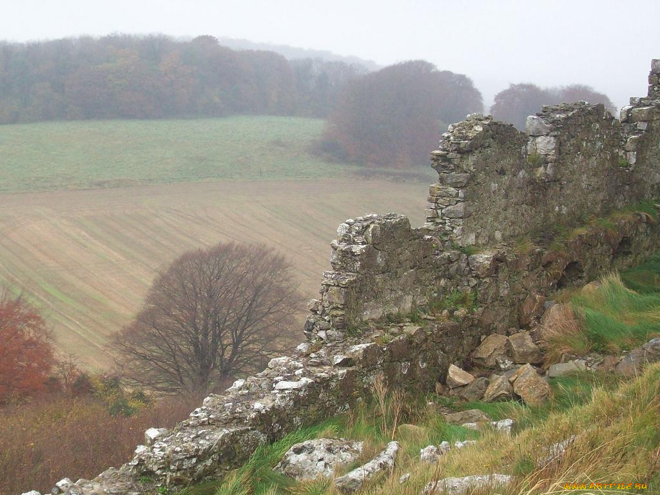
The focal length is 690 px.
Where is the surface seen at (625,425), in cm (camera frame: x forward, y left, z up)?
(393, -169, -102)

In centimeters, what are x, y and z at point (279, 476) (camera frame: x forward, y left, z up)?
(462, 34, -154)

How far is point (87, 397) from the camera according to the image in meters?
20.6

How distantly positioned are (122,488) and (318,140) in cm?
5302

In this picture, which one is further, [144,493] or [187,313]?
[187,313]

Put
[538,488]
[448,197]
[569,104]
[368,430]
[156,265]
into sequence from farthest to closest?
[156,265], [569,104], [448,197], [368,430], [538,488]

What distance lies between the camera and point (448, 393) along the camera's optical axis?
677 centimetres

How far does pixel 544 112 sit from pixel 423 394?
435cm

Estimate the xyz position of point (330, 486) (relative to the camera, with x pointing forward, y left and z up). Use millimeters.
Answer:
(4086, -6, -1423)

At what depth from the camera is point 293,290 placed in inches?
1097

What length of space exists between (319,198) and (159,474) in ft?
124

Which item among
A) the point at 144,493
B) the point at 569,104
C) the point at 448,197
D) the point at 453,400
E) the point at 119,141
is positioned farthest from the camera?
the point at 119,141

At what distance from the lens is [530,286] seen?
334 inches

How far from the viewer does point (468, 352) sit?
749 centimetres

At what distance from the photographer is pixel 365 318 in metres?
6.58

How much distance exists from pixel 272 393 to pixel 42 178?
39931 mm

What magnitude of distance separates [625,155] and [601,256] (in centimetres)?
189

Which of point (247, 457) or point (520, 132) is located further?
point (520, 132)

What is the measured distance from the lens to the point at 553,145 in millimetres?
8805

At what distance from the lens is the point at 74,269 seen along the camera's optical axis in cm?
3003

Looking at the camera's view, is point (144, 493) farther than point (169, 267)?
No

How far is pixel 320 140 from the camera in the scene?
2211 inches

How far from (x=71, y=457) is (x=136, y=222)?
25.2 m
